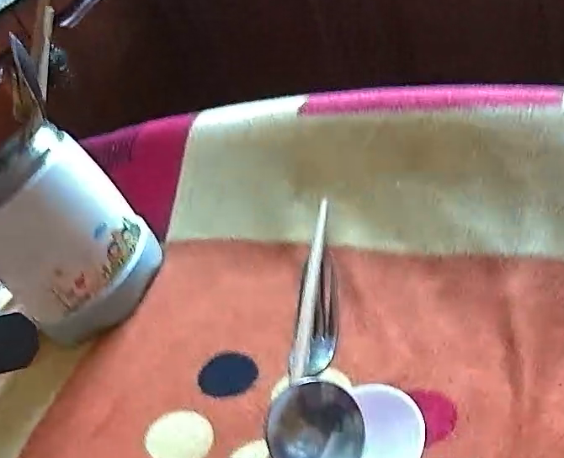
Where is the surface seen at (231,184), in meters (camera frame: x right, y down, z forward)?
(-0.034, -0.030, 0.345)

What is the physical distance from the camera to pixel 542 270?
0.21 meters

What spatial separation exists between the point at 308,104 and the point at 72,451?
0.25m

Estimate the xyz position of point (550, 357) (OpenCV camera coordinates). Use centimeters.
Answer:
(11.0, 4.9, 18.8)

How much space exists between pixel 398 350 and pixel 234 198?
0.16 meters

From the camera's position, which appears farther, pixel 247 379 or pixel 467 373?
pixel 247 379

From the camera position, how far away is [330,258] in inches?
10.99

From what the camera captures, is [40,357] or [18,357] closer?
[18,357]

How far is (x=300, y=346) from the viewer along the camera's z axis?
24.3 cm

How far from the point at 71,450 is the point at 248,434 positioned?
4.59 inches

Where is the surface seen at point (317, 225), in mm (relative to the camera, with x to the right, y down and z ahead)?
(19, -2, 281)

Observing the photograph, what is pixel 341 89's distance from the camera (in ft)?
3.67

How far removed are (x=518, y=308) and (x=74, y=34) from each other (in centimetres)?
98.6

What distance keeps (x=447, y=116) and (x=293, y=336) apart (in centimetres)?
14.2

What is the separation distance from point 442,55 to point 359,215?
77.4cm

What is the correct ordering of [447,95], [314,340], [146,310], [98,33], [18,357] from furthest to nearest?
[98,33]
[146,310]
[447,95]
[314,340]
[18,357]

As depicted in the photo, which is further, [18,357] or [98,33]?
[98,33]

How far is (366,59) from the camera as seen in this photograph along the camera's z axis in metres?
1.03

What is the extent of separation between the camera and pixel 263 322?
0.27 metres

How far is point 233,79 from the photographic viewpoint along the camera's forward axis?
1236 mm

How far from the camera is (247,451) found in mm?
215

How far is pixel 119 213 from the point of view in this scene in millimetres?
329

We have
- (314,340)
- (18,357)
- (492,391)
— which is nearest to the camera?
(18,357)
